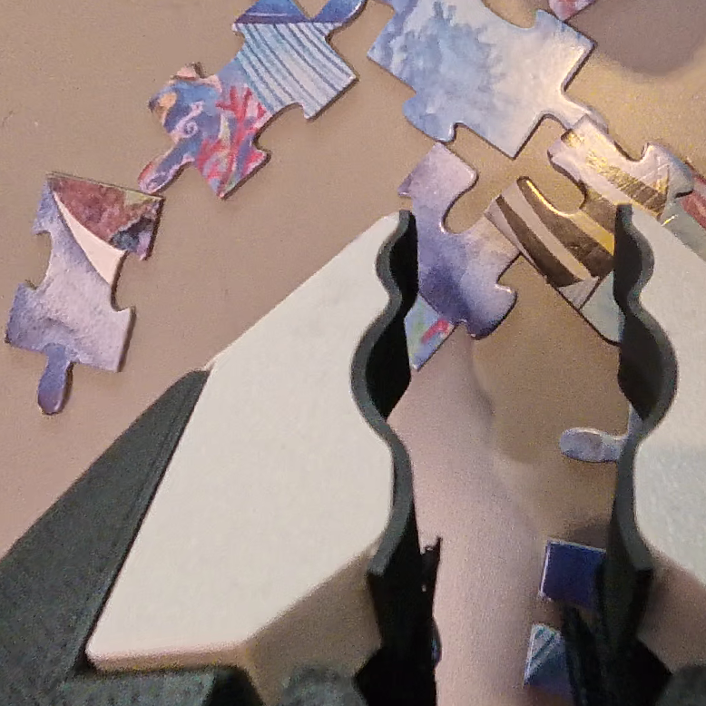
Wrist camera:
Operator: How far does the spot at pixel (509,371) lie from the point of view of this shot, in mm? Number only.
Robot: 173
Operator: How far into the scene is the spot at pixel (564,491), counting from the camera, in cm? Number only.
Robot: 16.9
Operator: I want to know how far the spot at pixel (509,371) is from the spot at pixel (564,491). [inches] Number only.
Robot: 1.2
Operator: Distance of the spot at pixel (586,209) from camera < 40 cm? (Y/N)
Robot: Y
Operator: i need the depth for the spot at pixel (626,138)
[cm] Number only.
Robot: 16.1
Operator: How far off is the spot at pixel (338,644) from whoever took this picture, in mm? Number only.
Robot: 74
